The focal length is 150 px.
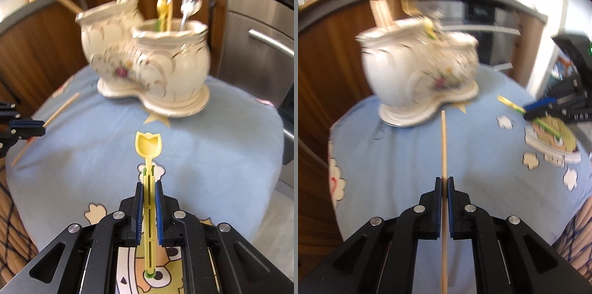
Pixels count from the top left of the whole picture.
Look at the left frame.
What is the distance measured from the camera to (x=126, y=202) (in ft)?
0.317

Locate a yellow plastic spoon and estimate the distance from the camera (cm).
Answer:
(148, 146), 13.0 cm

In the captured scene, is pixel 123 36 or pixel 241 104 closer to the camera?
pixel 123 36

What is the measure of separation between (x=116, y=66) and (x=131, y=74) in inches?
0.88

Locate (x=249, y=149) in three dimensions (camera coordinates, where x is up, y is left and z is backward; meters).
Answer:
(-0.002, -0.132, -0.156)

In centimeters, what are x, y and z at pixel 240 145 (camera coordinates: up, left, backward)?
(0.3, -11.9, -16.0)

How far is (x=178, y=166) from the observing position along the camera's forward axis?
160 millimetres

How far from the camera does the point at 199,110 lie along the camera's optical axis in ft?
0.564

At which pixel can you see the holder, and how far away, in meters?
(149, 65), 0.126 meters

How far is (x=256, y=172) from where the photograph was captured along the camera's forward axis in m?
0.140

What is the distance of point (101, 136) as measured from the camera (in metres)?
0.196

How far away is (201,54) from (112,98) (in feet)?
0.520

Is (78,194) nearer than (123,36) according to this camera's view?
No

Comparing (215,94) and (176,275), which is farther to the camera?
(215,94)

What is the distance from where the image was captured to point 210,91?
20.6 cm

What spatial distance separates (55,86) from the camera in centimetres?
42.3

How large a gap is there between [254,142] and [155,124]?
14.0cm

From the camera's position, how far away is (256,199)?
12.5cm

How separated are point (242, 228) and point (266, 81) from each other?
35.6 centimetres
